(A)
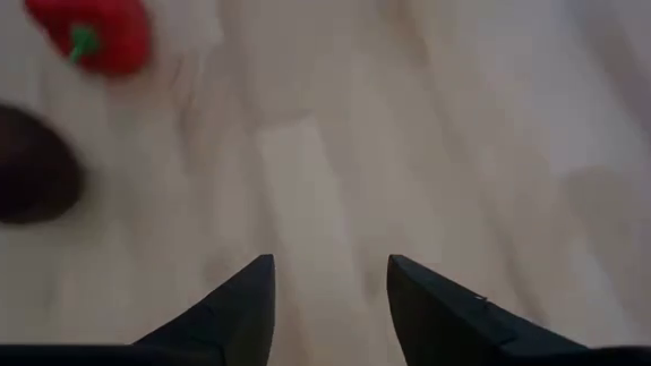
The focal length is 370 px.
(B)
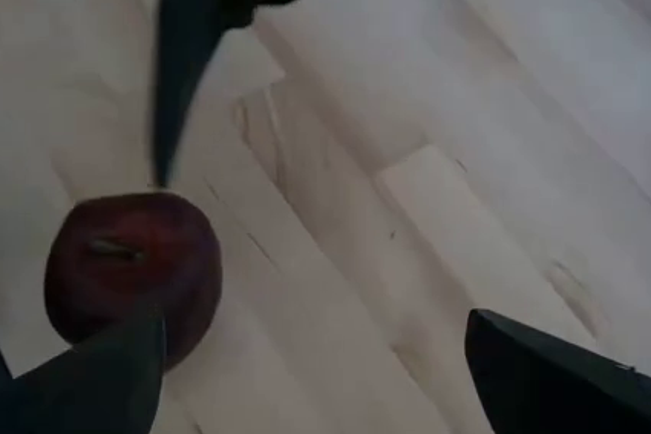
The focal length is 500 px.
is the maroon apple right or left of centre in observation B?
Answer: Left
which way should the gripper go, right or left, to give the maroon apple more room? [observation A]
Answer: Right
